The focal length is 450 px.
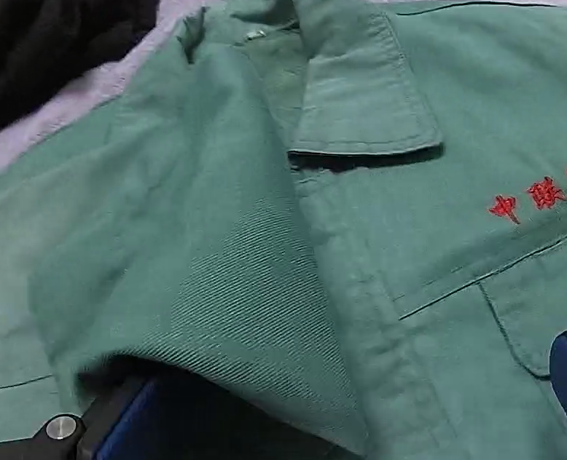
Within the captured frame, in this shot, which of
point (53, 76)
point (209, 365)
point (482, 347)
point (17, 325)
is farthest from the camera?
point (53, 76)

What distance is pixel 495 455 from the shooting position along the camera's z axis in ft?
0.419

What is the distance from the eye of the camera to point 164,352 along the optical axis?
101 mm

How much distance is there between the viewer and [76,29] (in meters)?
0.282

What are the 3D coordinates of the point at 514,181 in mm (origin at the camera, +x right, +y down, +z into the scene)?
(97, -20, 172)

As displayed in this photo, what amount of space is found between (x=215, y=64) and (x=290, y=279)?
0.466 ft

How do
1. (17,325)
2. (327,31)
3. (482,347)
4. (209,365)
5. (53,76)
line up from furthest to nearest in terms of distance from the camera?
(53,76)
(327,31)
(17,325)
(482,347)
(209,365)

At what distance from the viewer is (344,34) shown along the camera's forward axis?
0.810 feet

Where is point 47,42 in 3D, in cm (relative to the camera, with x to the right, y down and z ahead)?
(-17.6, -12.7, 27.1)

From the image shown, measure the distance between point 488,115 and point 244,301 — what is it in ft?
0.491

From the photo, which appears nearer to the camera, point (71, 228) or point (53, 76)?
point (71, 228)

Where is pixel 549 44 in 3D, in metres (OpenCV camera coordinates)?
(0.148, -0.107, 0.207)

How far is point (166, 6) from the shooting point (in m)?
0.344

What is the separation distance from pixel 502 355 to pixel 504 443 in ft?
0.107

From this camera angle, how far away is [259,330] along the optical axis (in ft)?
0.384

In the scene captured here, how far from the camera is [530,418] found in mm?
131

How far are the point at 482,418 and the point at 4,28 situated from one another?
0.373 m

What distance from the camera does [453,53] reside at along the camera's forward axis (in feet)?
0.734

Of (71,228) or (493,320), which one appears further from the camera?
(71,228)

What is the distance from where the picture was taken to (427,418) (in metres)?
0.139

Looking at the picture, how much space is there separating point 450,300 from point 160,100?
0.606 ft

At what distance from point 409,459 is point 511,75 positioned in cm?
19.1

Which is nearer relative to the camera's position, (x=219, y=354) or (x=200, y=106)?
(x=219, y=354)
